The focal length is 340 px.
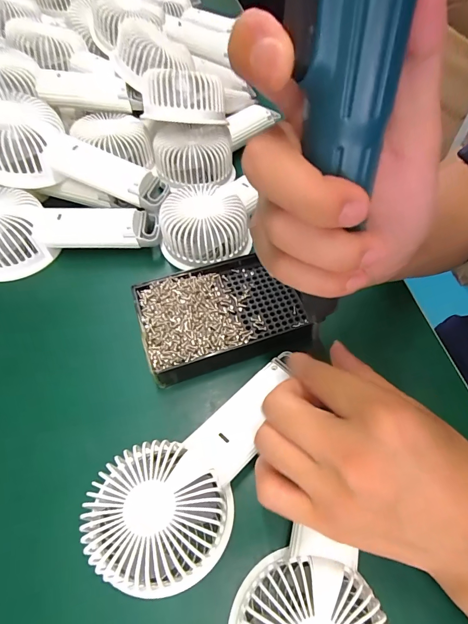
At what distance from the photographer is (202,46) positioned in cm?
47.8

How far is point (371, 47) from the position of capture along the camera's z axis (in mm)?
117

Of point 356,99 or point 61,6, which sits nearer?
point 356,99

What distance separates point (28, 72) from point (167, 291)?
27.7 centimetres

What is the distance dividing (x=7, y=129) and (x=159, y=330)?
0.744ft

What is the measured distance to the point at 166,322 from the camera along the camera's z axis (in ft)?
0.913

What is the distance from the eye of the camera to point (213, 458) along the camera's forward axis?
8.07 inches

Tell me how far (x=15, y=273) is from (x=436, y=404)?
390 millimetres

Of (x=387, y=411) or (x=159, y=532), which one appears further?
(x=159, y=532)

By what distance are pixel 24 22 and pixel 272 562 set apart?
0.577m

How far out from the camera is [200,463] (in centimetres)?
20.2

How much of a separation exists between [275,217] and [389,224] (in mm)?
61

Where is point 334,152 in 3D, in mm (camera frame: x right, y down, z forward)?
(39, -58, 135)

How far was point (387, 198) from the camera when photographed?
157 millimetres

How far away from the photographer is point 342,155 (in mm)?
134

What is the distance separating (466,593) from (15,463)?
287 millimetres

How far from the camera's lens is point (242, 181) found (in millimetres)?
364

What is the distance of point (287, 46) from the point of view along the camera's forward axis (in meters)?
0.117

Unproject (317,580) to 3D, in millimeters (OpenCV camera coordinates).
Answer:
(45, 145, 160)

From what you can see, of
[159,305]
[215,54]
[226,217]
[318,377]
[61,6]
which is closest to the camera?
[318,377]

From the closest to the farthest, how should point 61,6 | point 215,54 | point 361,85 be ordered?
point 361,85
point 215,54
point 61,6

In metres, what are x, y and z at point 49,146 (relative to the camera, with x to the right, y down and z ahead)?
(-0.160, -0.140, 0.347)

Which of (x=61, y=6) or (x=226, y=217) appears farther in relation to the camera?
(x=61, y=6)
